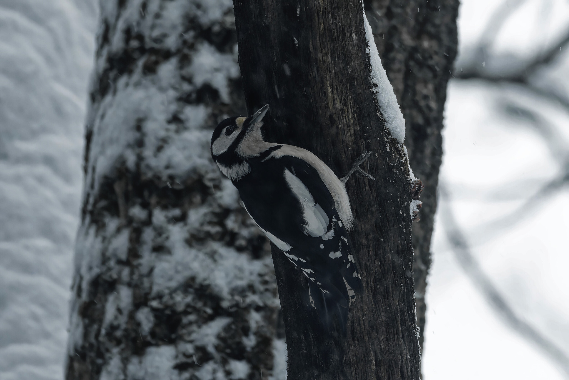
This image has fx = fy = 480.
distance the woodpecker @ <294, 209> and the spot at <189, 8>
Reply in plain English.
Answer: It comes to 32.5 centimeters.
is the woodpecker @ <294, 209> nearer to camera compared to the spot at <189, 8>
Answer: Yes.
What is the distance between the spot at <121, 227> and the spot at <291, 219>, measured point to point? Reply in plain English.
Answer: Close to 26.2 centimeters.
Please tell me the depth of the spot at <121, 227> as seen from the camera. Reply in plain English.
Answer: Looks like 57.1 centimeters.
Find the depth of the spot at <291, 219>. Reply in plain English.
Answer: 40.4 centimeters or so.
